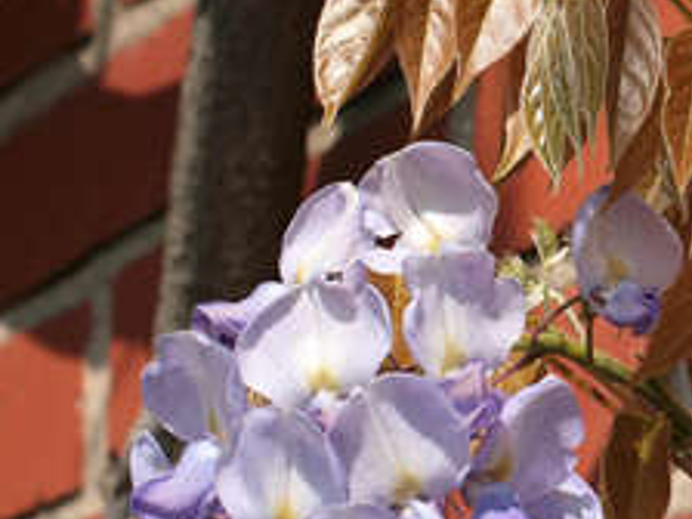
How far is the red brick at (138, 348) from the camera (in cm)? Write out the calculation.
Edges: (139, 258), (123, 448)
Actual size ~ 5.7 cm
Size in the image = sqrt((139 - 123)**2 + (448 - 258)**2) = 191 px
Focal length ~ 4790 px
Distance = focal length * actual size / size in the image = 4790 * 5.7 / 191 = 142.9 cm
